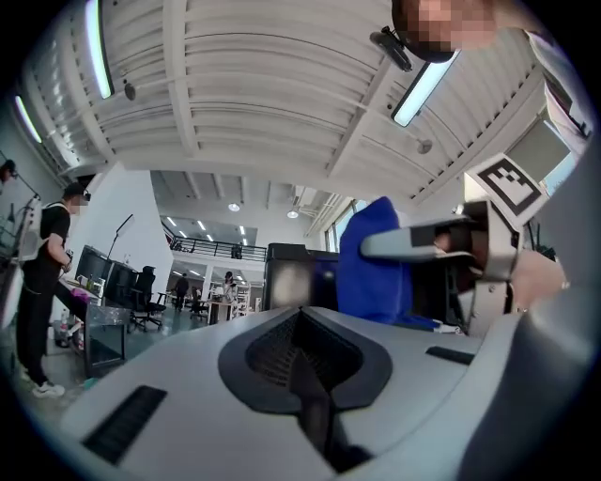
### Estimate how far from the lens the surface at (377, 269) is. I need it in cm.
Approx. 13cm.

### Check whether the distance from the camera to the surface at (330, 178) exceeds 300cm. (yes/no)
No.

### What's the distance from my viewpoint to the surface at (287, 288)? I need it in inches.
Approx. 8in.

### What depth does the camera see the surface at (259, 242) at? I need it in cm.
Approx. 674cm.

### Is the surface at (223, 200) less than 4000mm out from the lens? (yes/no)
No.

